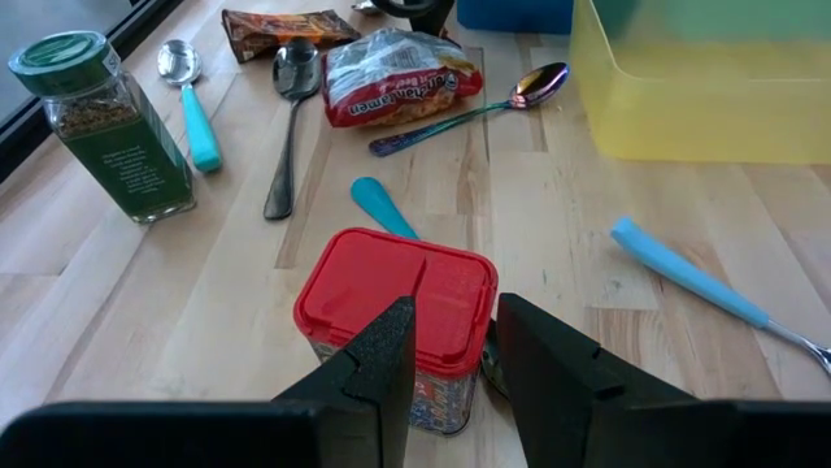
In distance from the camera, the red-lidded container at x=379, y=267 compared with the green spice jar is closer.
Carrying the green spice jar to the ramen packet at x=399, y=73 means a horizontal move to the right in the frame.
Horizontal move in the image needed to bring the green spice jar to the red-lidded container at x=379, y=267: right.
